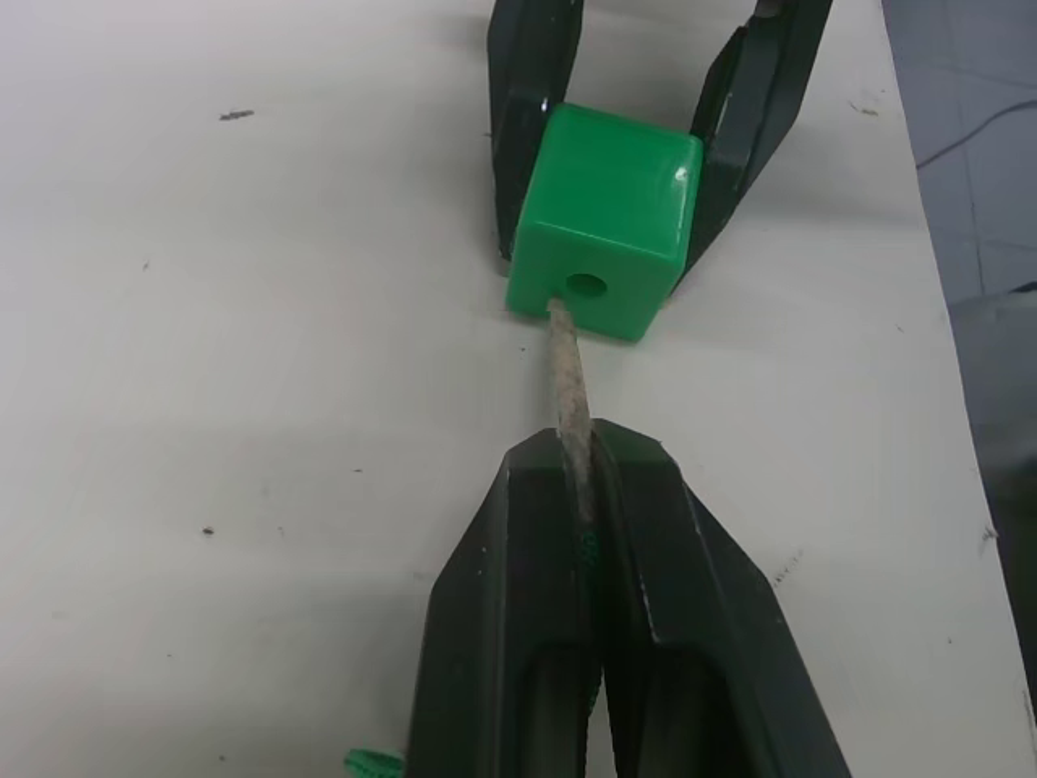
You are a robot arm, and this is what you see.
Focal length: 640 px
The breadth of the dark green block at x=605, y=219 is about 3.0 cm.
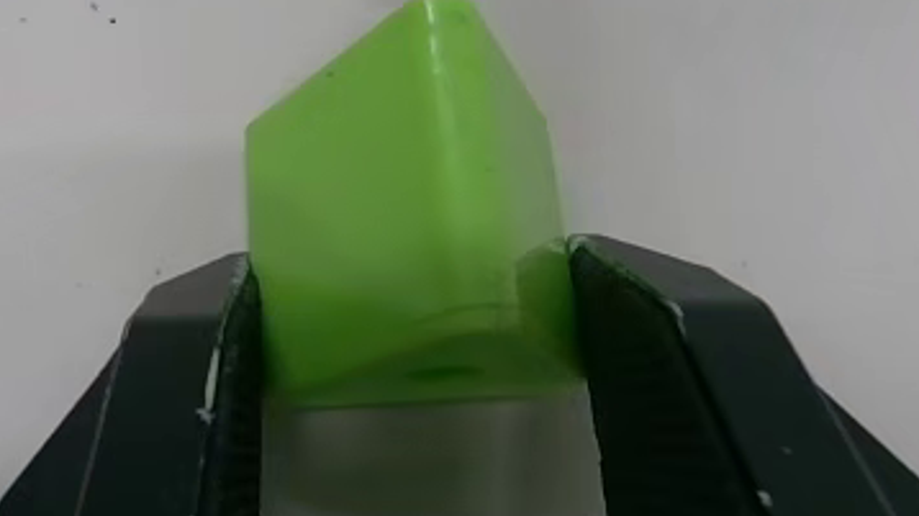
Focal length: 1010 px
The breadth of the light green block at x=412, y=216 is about 2.9 cm.
